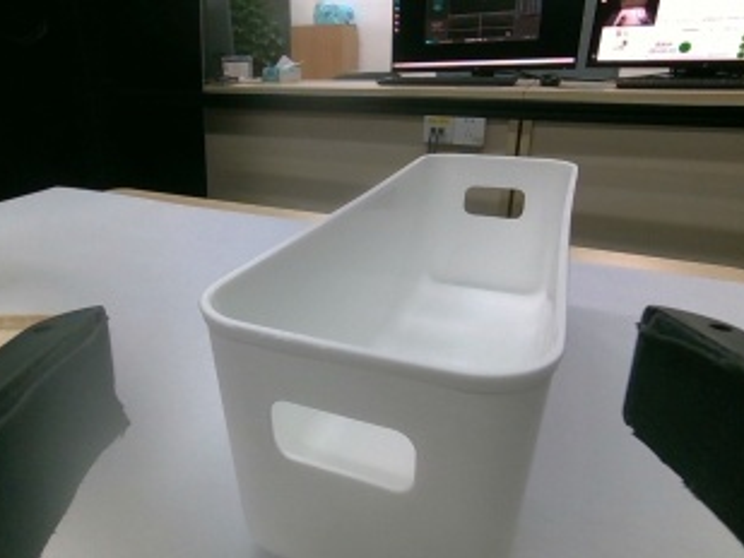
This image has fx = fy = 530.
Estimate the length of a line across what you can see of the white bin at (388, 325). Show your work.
Real span ≈ 8.7 cm
Opposite edges: (214, 351), (550, 375)
Span in pixels = √((550 - 214)² + (375 - 351)²) = 337 px
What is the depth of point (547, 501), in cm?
20.6
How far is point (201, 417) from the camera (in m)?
0.256
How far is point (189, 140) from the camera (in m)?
1.487
